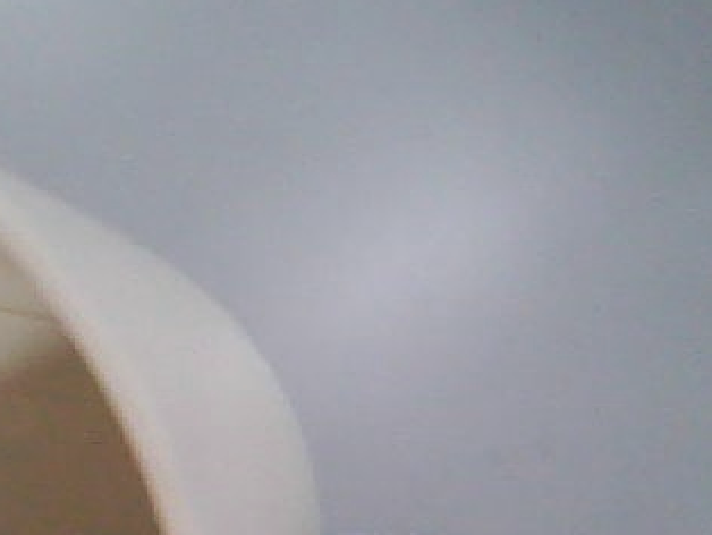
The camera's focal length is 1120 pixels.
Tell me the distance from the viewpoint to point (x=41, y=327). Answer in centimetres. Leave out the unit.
17.7
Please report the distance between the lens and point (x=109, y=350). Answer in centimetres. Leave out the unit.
15.6
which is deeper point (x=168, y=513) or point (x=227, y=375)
point (x=227, y=375)
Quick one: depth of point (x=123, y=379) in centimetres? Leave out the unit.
15.6
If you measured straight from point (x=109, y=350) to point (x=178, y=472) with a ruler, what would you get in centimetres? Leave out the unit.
5.8
